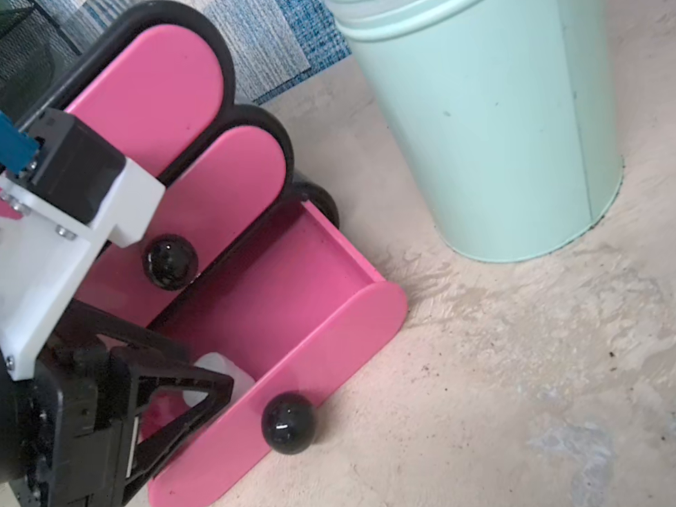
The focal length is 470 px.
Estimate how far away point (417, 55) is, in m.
0.183
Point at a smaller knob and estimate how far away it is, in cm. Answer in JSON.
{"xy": [168, 256], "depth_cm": 26.5}
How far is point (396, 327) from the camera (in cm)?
27.3
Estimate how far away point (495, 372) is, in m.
0.234
